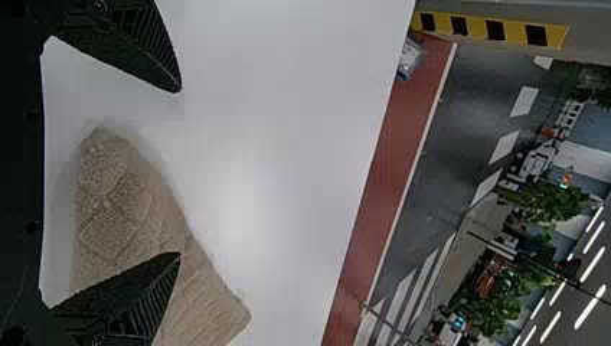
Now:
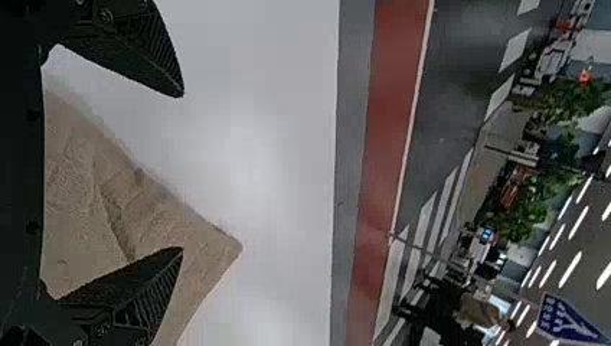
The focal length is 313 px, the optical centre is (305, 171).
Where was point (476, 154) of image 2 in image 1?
[458, 238]
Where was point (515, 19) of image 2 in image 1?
[506, 120]
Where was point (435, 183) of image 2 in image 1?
[416, 260]
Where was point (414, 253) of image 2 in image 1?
[384, 329]
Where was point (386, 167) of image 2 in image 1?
[373, 237]
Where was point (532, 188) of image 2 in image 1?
[508, 281]
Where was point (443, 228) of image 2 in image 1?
[416, 308]
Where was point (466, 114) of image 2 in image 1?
[454, 198]
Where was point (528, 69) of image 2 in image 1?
[514, 167]
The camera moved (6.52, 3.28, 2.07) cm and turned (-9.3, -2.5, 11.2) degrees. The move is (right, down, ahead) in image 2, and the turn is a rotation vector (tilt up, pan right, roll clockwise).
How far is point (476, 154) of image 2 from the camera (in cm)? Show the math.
Same point in image 1: (458, 238)
Lens distortion: small
Corrected for the turn = (458, 238) rotated by (9.3, 2.5, -11.2) degrees = (478, 155)
Shift in x = 478 - 476 = 2 px, too small to triangulate
Depth ≈ 637.6 cm
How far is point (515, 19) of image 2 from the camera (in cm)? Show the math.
Same point in image 1: (506, 120)
Lens distortion: small
Corrected for the turn = (506, 120) rotated by (9.3, 2.5, -11.2) degrees = (517, 20)
Shift in x = 517 - 515 = 2 px, too small to triangulate
Depth ≈ 519.7 cm
